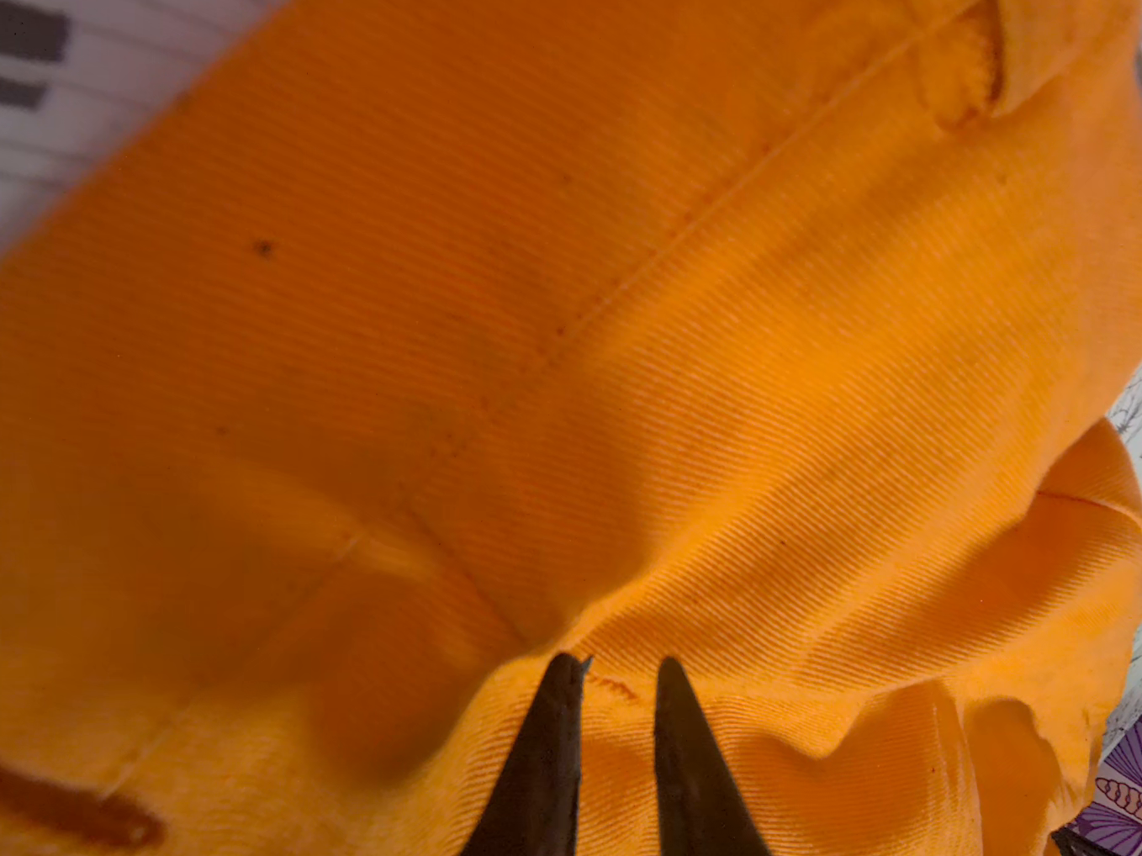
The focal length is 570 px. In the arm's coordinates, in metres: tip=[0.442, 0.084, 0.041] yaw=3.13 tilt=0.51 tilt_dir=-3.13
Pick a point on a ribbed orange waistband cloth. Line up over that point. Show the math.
Ribbed orange waistband cloth: at (605, 309)
Going straight down, the gripper lands at: (594, 641)
Offset right in the image ~ 0.001 m
Offset up in the image ~ 0.062 m
Image right, in the arm's axes = (cos(yaw), sin(yaw)) = (cos(3.13), sin(3.13)) = (-1.000, 0.012)
Image up, in the arm's axes = (-sin(yaw), cos(yaw)) = (-0.012, -1.000)
Move = offset right * image right + offset up * image up = 0.001 * (-1.000, 0.012) + 0.062 * (-0.012, -1.000) = (-0.002, -0.062) m
Goal = tip + move = (0.442, 0.084) + (-0.002, -0.062) = (0.440, 0.022) m
Length of the move = sqrt((-0.002)**2 + (-0.062)**2) = 0.062 m
Lined up to begin with (within 0.02 m)? 0.062 >= 0.02, so no
